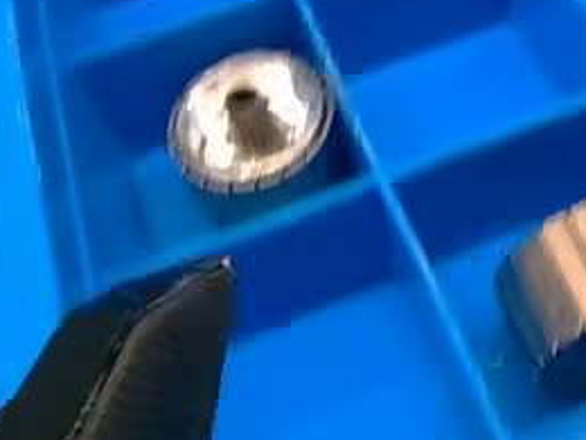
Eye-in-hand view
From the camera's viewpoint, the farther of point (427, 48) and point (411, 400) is point (427, 48).
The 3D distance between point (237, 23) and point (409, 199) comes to 56 millimetres.
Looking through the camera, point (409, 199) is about 166 millimetres away.
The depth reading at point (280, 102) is 182 millimetres.
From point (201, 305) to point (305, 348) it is 86 millimetres.
